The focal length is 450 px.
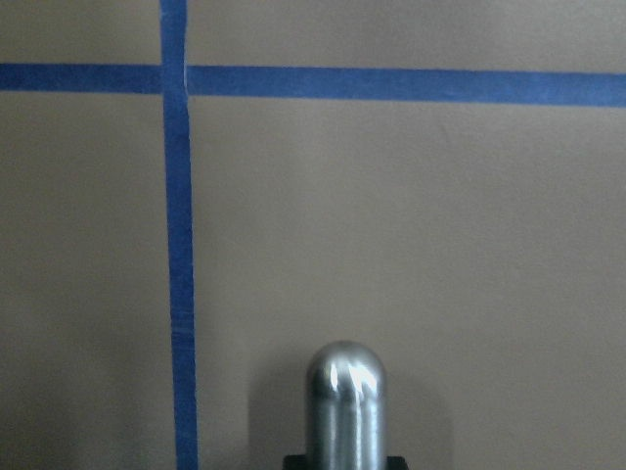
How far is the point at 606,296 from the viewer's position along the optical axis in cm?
15.1

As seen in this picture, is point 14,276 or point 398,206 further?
point 14,276

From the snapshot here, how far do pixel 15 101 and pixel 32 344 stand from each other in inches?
3.89

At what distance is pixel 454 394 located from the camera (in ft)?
0.547

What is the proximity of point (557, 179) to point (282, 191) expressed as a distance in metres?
0.091

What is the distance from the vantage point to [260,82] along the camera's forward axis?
15.5 cm

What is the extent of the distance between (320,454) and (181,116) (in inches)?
4.91

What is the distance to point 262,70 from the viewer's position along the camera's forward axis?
154 mm

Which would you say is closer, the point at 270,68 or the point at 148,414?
the point at 270,68

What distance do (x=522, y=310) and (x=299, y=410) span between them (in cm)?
9.1

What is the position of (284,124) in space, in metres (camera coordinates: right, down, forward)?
(-0.010, -0.039, 0.156)

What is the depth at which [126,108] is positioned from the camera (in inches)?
6.44

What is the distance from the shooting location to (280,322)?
0.561 feet

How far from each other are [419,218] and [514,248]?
0.108 ft

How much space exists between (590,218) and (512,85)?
0.050 m

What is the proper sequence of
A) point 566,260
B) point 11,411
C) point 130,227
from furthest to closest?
point 11,411 → point 130,227 → point 566,260

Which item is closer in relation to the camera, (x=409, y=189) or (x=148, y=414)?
(x=409, y=189)

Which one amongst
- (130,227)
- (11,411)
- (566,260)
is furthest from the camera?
(11,411)

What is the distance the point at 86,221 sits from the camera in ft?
0.576

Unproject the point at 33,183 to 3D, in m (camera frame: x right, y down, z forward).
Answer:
(-0.108, -0.021, 0.176)

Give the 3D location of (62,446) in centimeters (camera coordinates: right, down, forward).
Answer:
(-11.1, 9.3, 20.0)

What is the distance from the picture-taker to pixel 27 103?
16.9 cm

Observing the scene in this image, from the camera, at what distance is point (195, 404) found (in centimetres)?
18.5
